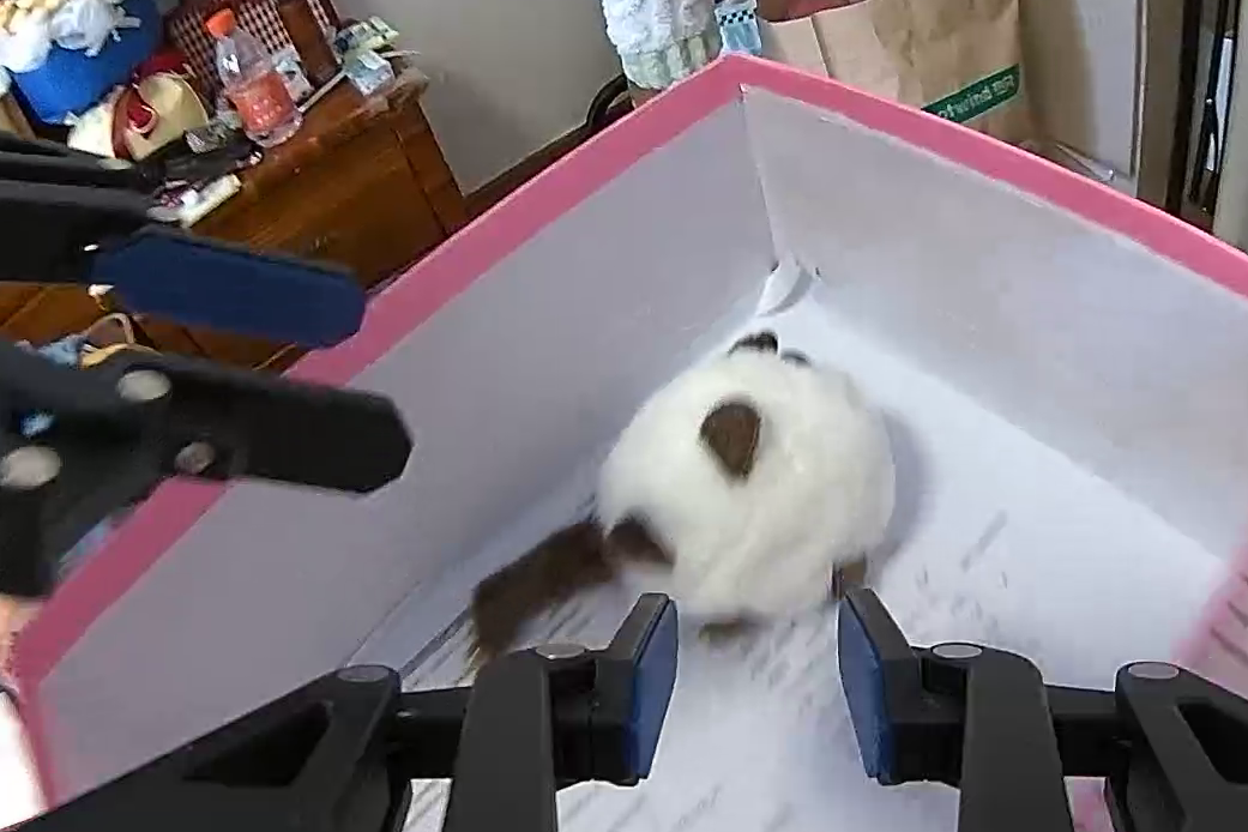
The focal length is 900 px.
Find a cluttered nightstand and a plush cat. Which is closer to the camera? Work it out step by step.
Cluttered nightstand: pixel (313, 173), depth ≈ 90.6 cm
Plush cat: pixel (757, 484), depth ≈ 22.3 cm
Compare the depths: 22.3 < 90.6
Answer: plush cat
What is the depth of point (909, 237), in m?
0.264
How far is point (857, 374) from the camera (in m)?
0.317
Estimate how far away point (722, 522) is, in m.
0.225
